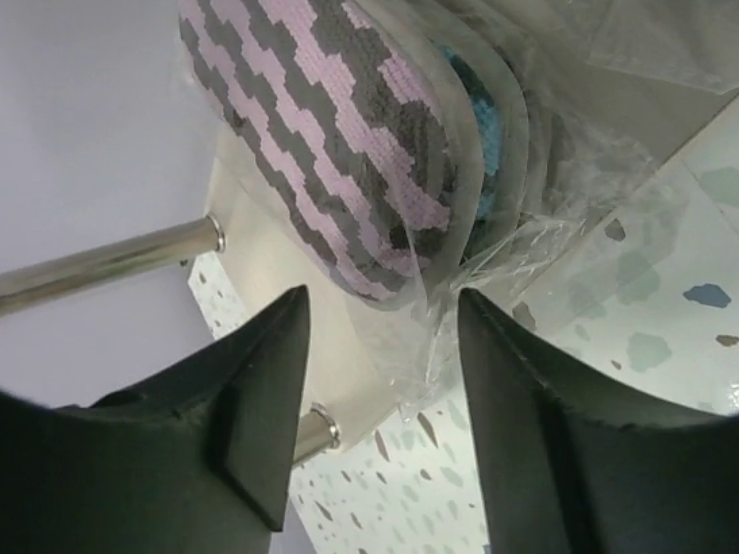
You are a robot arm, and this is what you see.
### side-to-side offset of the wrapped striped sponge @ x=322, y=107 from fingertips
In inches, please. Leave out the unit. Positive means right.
-0.6

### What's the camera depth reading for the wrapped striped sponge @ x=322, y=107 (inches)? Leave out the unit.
5.6

